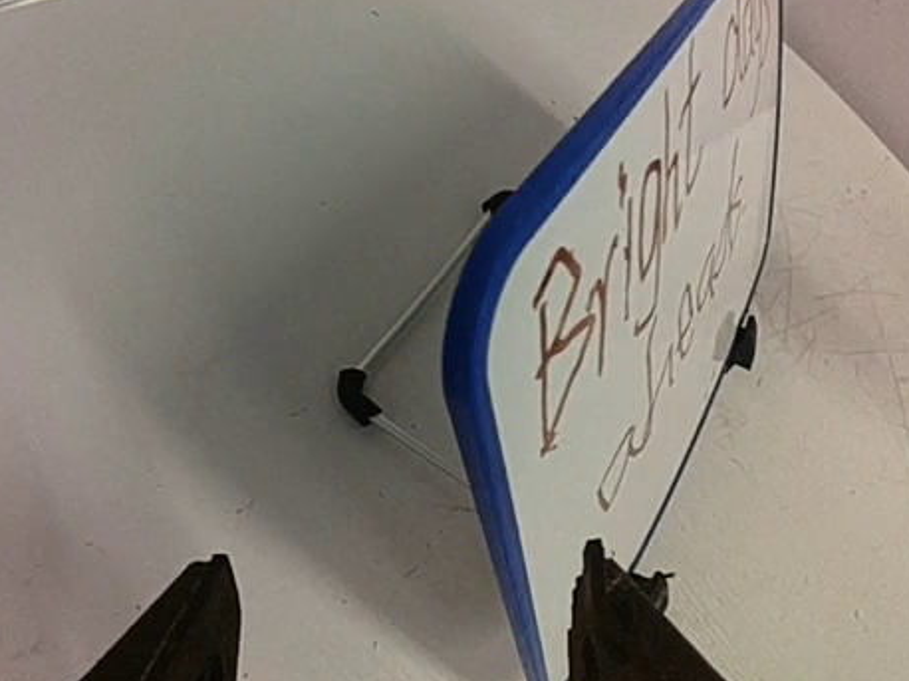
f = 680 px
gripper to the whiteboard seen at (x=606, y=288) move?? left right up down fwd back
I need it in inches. 1.6 in to the right, 0.8 in up, 2.3 in forward
